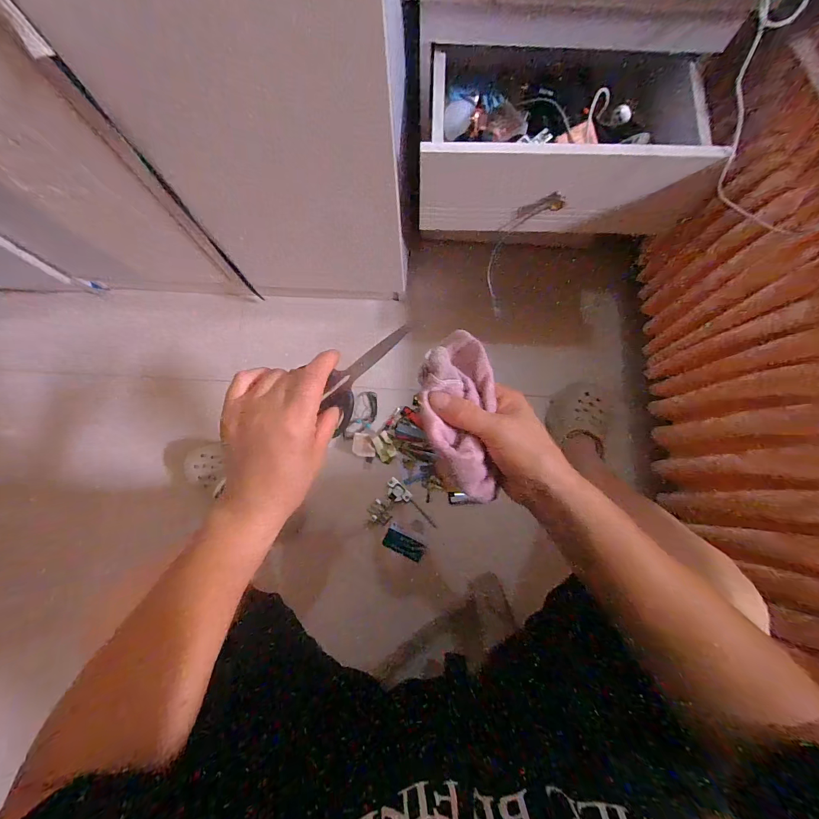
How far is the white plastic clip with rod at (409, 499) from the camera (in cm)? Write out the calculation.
Endpoints: (387, 495), (437, 526)
Actual size: about 12.3 cm
Size in the image = sqrt((437 - 387)^2 + (526 - 495)^2) = 59 px
Focal length: about 360 px
Distance = focal length * actual size / size in the image = 360 * 12.3 / 59 = 75.1 cm
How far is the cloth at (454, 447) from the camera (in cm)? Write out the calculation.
Endpoints: (465, 330), (468, 500)
Actual size: about 13.3 cm
Size in the image = sqrt((468 - 465)^2 + (500 - 330)^2) = 170 px
Distance = focal length * actual size / size in the image = 360 * 13.3 / 170 = 28.2 cm
